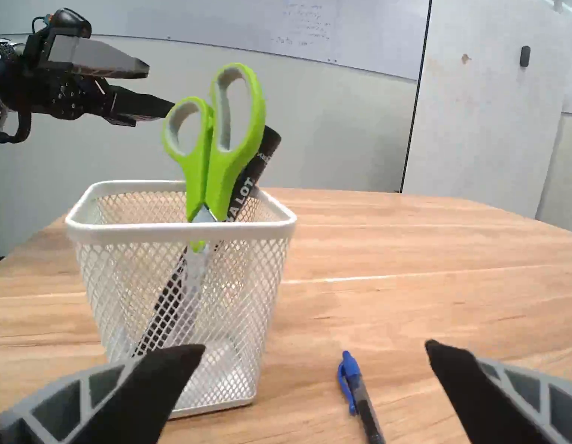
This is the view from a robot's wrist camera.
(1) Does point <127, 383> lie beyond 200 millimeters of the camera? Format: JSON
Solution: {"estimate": false}
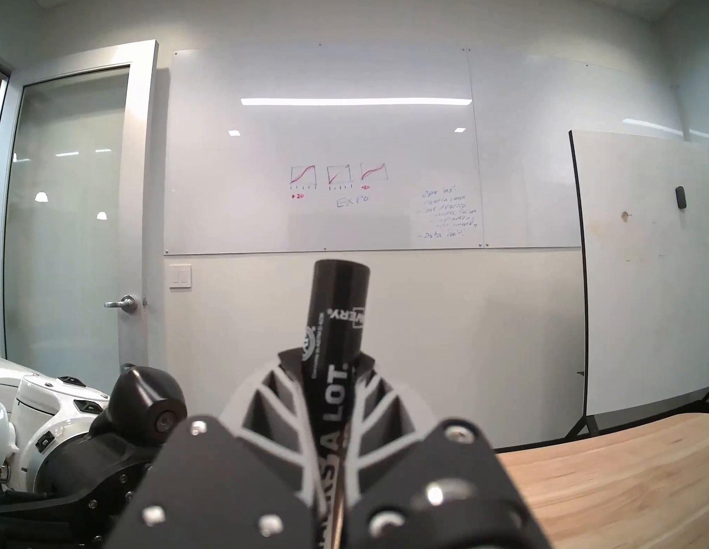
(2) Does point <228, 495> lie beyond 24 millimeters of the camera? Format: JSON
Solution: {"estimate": true}
